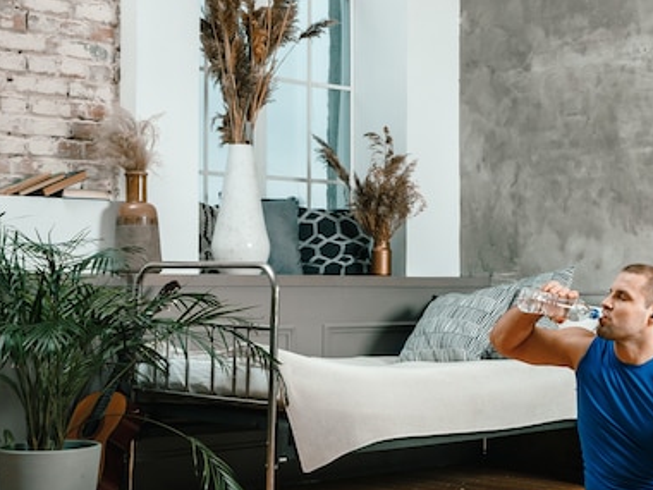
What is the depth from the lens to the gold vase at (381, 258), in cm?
583.2
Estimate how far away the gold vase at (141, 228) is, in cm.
471.5
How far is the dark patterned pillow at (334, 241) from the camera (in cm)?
589.1
